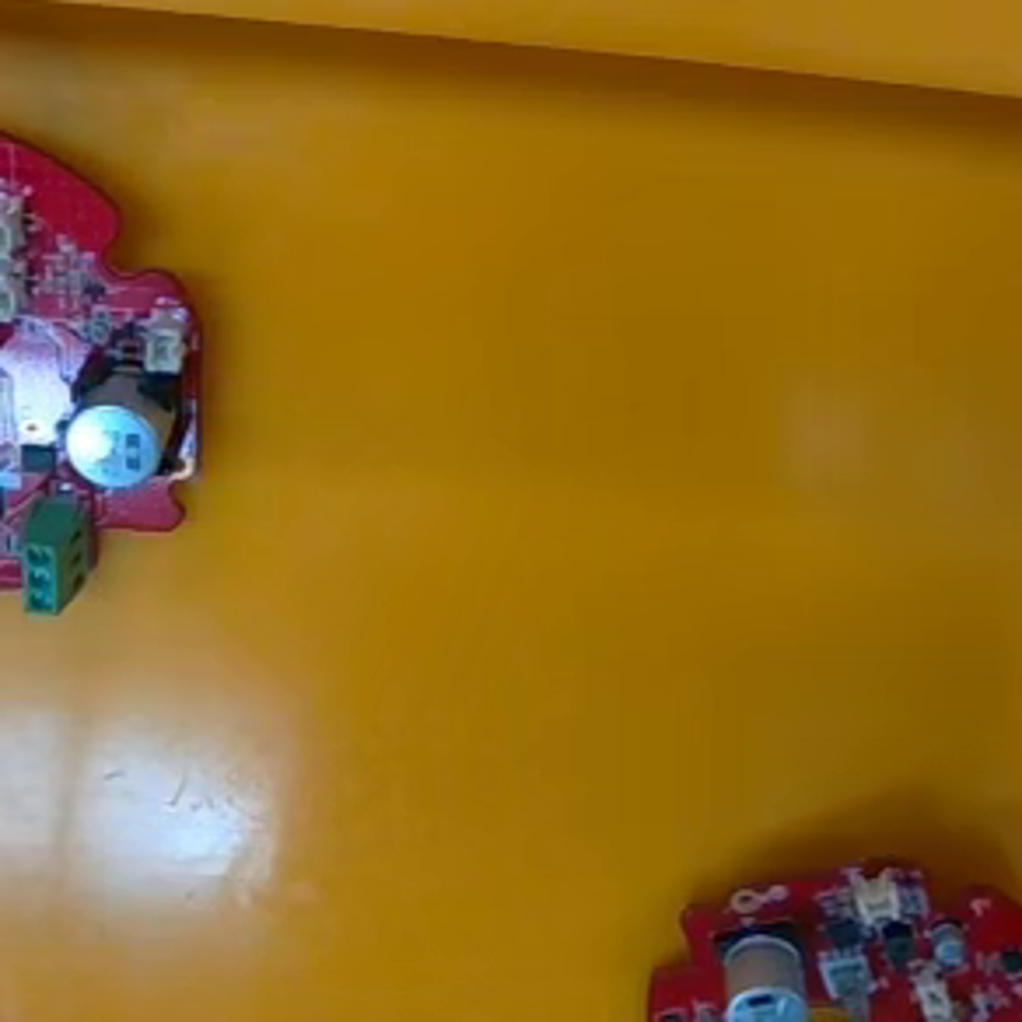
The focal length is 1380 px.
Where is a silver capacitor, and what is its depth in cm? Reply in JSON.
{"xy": [113, 432], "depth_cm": 22.0}
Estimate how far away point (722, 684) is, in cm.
27.0
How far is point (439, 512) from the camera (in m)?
0.255
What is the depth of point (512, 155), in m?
0.229
